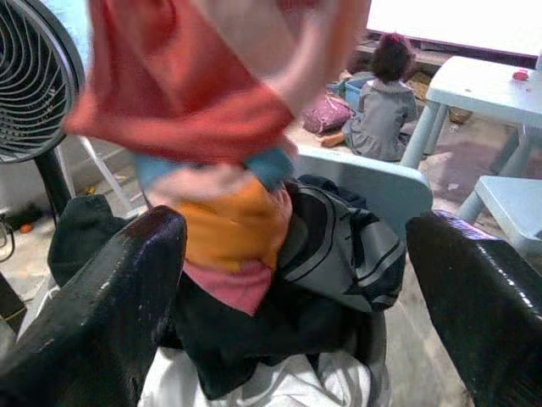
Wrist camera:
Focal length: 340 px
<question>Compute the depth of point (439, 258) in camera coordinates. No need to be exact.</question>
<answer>I'd estimate 84mm.</answer>
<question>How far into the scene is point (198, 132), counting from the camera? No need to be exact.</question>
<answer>Roughly 159mm from the viewpoint.</answer>
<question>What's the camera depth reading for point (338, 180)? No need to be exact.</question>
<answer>The camera is 415mm from point (338, 180).</answer>
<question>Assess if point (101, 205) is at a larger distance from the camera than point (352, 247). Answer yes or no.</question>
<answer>Yes</answer>
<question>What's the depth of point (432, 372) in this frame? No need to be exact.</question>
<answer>Point (432, 372) sits about 874mm away.</answer>
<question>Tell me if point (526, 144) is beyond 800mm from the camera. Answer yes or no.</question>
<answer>Yes</answer>
